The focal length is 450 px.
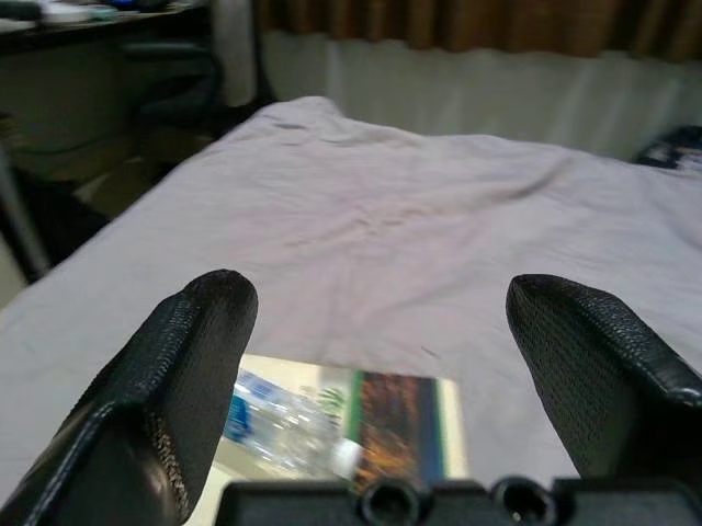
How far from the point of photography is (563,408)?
8.1 cm

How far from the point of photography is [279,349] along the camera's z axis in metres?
0.470

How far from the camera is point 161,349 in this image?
0.066 metres

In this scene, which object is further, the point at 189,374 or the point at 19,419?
the point at 19,419

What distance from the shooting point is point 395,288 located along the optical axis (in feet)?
1.847

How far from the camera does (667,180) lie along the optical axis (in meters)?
0.899

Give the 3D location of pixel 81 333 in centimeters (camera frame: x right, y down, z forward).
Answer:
(-28.6, 8.0, 47.6)

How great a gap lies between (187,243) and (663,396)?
626mm

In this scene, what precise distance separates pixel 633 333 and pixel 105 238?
69.0 centimetres

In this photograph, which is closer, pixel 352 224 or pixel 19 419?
pixel 19 419

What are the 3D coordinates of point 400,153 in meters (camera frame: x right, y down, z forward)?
(0.105, -0.213, 0.905)

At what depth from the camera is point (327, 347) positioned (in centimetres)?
47.6

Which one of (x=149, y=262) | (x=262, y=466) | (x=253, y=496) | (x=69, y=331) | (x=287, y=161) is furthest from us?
(x=287, y=161)

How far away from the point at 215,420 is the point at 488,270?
573 mm

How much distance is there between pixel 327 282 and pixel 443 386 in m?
0.198

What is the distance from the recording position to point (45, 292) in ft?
1.751

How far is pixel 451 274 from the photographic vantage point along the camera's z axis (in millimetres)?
594

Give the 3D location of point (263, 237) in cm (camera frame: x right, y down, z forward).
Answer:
(-12.3, -3.1, 64.2)

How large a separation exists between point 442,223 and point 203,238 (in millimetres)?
362

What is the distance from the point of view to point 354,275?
578 millimetres

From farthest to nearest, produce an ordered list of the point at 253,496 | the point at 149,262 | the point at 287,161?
the point at 287,161 → the point at 149,262 → the point at 253,496

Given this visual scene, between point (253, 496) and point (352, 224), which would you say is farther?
point (352, 224)

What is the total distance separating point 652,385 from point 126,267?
0.608 metres
